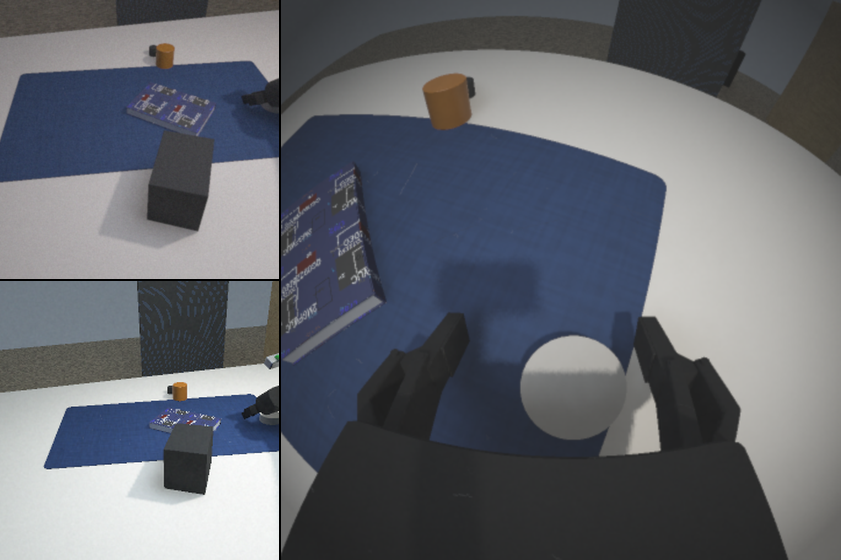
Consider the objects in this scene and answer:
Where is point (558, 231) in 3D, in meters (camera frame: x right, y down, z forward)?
(-0.001, -0.037, 0.201)

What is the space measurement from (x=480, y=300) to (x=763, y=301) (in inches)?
9.53

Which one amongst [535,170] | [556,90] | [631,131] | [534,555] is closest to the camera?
[534,555]

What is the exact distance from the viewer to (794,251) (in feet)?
0.73

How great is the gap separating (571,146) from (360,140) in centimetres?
27.9

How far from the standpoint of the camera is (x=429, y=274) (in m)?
0.18

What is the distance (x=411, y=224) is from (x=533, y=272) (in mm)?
115

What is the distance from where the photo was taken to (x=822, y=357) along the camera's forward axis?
17.2cm

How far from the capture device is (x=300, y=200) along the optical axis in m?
0.18

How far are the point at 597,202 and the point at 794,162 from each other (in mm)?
438

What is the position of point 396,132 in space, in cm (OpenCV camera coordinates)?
(-20.4, -18.1, 24.7)

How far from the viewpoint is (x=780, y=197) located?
260 millimetres

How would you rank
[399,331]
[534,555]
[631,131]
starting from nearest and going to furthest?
[534,555] < [399,331] < [631,131]

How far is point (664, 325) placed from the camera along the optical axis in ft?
0.58

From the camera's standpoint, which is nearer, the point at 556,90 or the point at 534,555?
the point at 534,555

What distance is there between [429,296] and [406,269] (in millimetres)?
32

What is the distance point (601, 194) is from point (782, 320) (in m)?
0.21

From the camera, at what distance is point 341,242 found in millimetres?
162

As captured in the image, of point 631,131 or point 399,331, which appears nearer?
point 399,331

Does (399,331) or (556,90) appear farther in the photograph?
(556,90)

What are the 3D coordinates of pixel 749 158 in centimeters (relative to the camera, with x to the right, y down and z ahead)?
(27.2, -17.4, 28.6)

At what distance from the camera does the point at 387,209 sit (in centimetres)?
19.9

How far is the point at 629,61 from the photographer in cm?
108.0
